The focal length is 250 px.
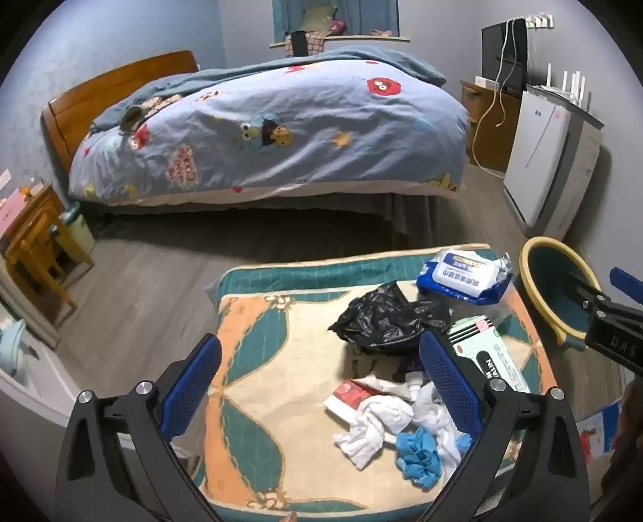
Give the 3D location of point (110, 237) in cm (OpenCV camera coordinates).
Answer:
(-119.2, -15.7, 100.8)

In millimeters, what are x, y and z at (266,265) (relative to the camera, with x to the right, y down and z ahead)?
(-98, 1, 431)

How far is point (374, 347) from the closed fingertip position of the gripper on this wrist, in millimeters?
151

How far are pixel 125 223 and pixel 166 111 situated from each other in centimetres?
75.5

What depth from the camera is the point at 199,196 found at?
711mm

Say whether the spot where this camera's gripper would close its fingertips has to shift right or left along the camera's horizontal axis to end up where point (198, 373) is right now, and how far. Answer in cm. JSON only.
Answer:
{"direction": "left", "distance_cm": 4.9}

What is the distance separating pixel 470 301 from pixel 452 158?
309 millimetres

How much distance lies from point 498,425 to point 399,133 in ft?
1.69

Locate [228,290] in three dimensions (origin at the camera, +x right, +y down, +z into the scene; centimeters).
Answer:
(-16.1, 4.4, 40.6)

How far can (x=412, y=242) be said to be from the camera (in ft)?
2.32

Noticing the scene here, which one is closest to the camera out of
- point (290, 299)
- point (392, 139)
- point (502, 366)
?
point (502, 366)

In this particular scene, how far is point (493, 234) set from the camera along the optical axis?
2.583 feet

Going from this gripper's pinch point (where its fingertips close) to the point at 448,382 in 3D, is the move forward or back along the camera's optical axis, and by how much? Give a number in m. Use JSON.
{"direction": "back", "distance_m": 0.052}

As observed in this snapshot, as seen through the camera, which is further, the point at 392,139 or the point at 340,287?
the point at 392,139

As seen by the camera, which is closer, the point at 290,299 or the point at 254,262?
the point at 290,299

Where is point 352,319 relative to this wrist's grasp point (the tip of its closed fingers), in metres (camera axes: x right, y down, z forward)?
(0.038, 0.032, 0.168)

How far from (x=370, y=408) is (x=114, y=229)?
153.9cm

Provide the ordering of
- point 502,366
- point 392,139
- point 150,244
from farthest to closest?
point 150,244
point 392,139
point 502,366

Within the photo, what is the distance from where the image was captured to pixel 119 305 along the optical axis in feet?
2.26

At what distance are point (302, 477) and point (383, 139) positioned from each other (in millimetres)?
587

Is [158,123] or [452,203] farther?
[452,203]

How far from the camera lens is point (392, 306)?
1.011 ft

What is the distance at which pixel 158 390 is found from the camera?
0.209 feet

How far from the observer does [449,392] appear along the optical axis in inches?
3.03

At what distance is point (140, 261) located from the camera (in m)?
0.84

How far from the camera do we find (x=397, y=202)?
575 millimetres

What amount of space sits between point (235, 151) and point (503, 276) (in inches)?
26.50
